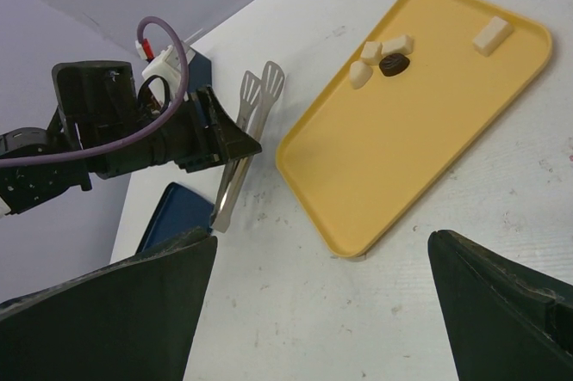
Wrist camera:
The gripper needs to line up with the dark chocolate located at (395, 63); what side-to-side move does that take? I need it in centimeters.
To line the gripper up with the dark chocolate located at (395, 63), it needs to move 8 centimeters to the right.
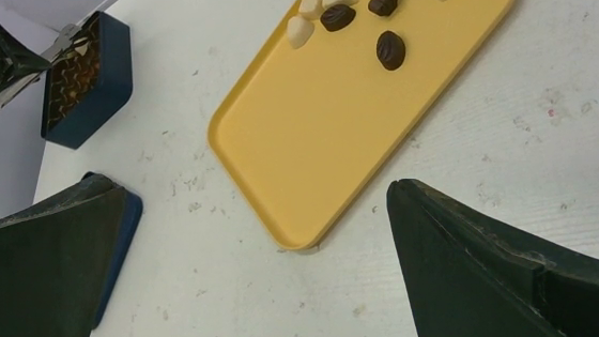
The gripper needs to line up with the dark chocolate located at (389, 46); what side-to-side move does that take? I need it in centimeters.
To line the gripper up with the dark chocolate located at (389, 46), it needs to move 12 centimeters to the right.
